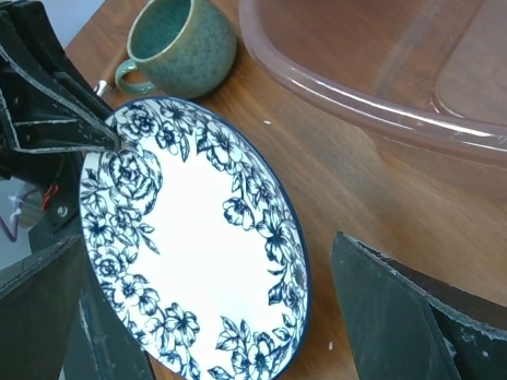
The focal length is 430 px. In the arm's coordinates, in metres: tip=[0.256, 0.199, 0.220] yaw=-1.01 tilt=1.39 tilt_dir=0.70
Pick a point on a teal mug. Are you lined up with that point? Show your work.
Teal mug: pixel (181, 42)
Going straight down, the gripper lands at: (384, 323)
Gap right in the image ~ -0.119 m
Gap up in the image ~ 0.265 m
Image right, in the arm's axes = (cos(yaw), sin(yaw)) = (cos(-1.01), sin(-1.01)) = (0.532, -0.847)
Image up, in the arm's axes = (-sin(yaw), cos(yaw)) = (0.847, 0.532)
Move = gap right * image right + gap up * image up = -0.119 * (0.532, -0.847) + 0.265 * (0.847, 0.532) = (0.161, 0.242) m
New position = tip + move = (0.256, 0.199) + (0.161, 0.242) = (0.417, 0.441) m
Distance to move = sqrt(0.161**2 + 0.242**2) = 0.291 m
Lined up (within 0.02 m)? 0.291 >= 0.02, so no
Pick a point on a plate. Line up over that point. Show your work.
Plate: pixel (196, 247)
Going straight down, the gripper lands at: (384, 323)
Gap right in the image ~ -0.101 m
Gap up in the image ~ 0.054 m
Image right, in the arm's axes = (cos(yaw), sin(yaw)) = (cos(-1.01), sin(-1.01)) = (0.532, -0.847)
Image up, in the arm's axes = (-sin(yaw), cos(yaw)) = (0.847, 0.532)
Move = gap right * image right + gap up * image up = -0.101 * (0.532, -0.847) + 0.054 * (0.847, 0.532) = (-0.008, 0.114) m
New position = tip + move = (0.256, 0.199) + (-0.008, 0.114) = (0.248, 0.313) m
Distance to move = sqrt((-0.008)**2 + 0.114**2) = 0.114 m
Lined up before moving (within 0.02 m)? 0.114 >= 0.02, so no
